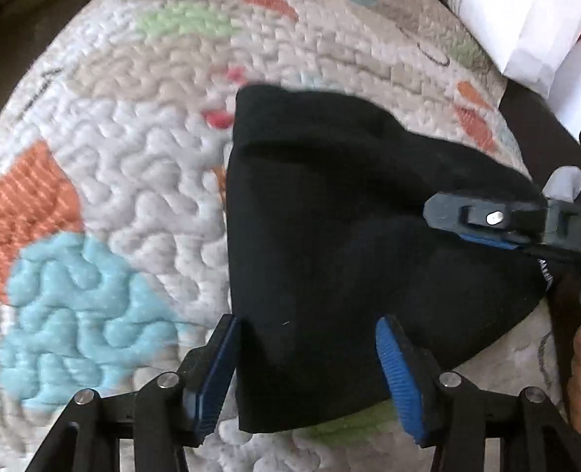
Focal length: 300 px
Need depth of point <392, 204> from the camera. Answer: 17.3 cm.
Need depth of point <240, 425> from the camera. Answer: 11.0 cm.
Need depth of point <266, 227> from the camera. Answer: 14.2 cm.
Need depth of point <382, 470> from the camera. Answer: 12.0 cm.
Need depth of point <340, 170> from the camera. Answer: 16.4 cm.
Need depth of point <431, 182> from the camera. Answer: 19.5 cm.
